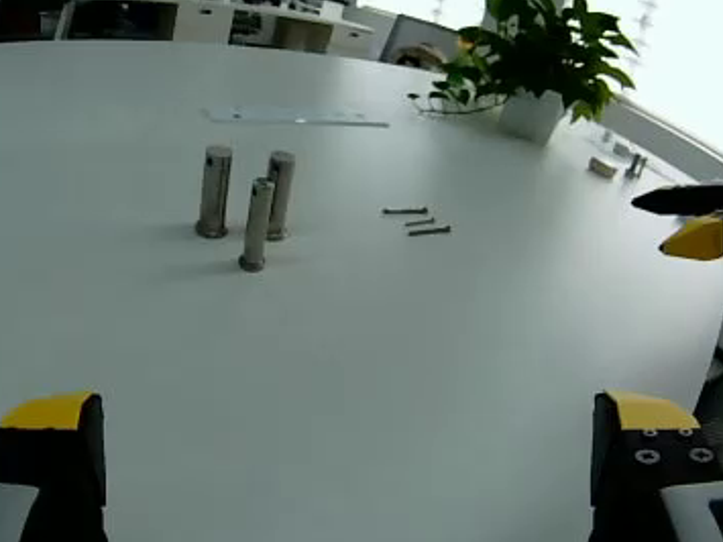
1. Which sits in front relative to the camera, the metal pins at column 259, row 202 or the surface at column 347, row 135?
metal pins at column 259, row 202
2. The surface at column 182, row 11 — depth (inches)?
89.6
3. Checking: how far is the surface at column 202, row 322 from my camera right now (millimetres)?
239
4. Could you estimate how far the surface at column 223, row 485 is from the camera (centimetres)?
16.8
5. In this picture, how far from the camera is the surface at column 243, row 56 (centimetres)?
81.4
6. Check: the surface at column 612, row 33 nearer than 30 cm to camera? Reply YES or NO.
NO
